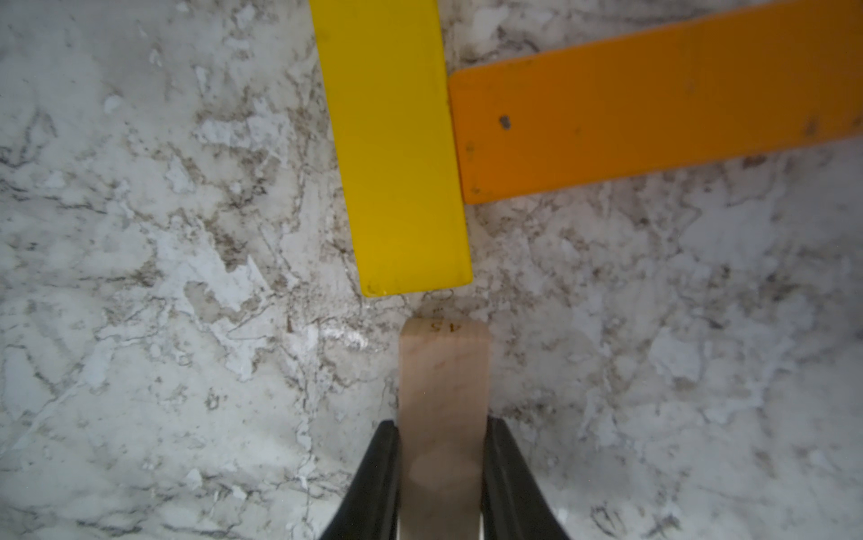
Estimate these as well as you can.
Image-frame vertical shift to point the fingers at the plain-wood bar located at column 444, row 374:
Up.
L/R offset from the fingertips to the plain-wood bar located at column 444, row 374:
0.2 cm to the right.
